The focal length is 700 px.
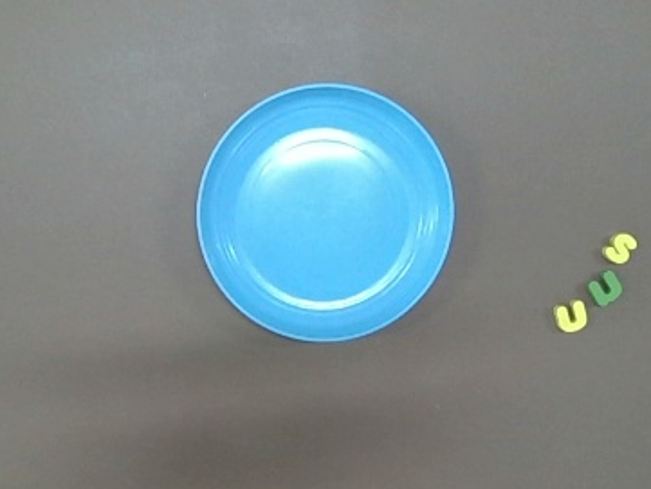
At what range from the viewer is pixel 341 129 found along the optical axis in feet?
1.829

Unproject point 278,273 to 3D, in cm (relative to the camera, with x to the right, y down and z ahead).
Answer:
(-3.8, 2.4, 56.1)

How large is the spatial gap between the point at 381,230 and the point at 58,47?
0.945ft

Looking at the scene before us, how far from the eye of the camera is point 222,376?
0.570 meters

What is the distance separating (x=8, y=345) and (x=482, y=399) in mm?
399

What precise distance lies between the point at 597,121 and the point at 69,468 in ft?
1.700

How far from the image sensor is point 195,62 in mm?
550

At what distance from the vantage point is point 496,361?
594 millimetres

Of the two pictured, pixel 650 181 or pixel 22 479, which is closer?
pixel 22 479

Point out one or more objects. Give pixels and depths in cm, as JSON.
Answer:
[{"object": "blue plate", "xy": [327, 213], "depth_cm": 56.3}]

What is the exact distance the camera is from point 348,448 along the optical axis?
586 millimetres

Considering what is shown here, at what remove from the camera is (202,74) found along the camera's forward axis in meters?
0.551

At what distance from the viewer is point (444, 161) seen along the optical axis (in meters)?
0.578

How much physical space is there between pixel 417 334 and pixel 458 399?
6.7 centimetres

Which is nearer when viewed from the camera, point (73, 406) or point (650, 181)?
point (73, 406)

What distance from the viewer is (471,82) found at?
0.574m

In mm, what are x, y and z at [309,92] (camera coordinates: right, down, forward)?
(-13, -113, 541)
